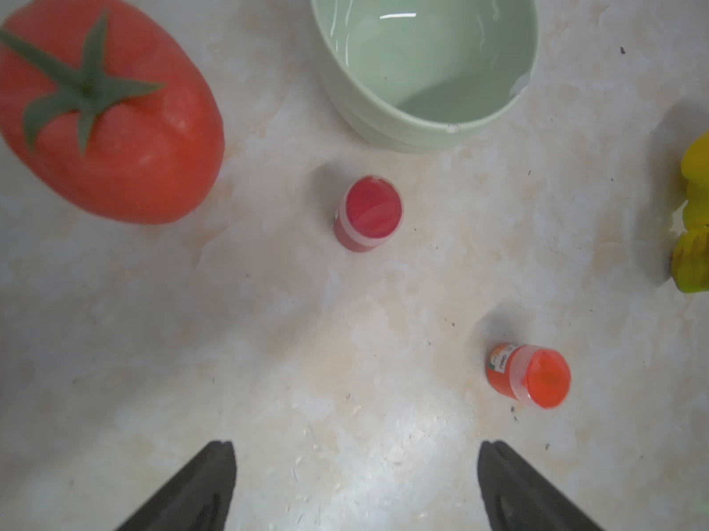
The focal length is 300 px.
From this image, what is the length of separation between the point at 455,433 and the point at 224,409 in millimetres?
138

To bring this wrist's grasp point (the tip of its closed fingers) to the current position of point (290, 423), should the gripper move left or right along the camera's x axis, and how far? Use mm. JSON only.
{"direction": "left", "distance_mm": 33}

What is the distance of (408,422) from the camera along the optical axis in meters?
0.177

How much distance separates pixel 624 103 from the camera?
0.250m

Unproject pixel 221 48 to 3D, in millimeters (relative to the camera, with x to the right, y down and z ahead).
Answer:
(-77, -117, 174)

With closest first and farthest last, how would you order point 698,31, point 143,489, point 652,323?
point 143,489 → point 652,323 → point 698,31

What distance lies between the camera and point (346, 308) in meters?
0.175

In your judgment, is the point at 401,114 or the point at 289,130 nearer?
the point at 401,114

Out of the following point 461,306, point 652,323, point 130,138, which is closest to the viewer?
point 130,138

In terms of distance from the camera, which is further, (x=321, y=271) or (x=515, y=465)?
(x=321, y=271)

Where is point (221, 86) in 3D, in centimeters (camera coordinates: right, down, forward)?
(-7.6, -9.6, 17.1)

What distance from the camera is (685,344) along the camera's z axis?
0.241 metres

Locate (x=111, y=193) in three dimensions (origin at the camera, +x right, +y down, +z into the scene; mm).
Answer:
(-87, -24, 105)

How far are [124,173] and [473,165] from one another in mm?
196

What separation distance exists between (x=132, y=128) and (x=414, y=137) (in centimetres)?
10.9

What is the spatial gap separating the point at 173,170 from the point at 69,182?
3.2cm

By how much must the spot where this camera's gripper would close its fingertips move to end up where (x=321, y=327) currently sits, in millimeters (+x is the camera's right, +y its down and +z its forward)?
(-16, -20, 77)

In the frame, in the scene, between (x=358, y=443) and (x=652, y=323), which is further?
(x=652, y=323)

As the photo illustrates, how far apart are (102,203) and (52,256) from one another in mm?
70

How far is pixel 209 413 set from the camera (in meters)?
0.151

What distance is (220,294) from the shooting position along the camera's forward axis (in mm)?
159

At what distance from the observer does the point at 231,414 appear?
0.504ft

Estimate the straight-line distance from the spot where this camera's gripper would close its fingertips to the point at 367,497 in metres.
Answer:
0.103

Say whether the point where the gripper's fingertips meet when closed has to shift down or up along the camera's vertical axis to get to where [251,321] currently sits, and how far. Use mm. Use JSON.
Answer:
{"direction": "up", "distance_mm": 25}

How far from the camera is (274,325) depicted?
0.539 ft

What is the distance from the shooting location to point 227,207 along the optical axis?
165 millimetres

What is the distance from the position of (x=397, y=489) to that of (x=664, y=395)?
0.222 m
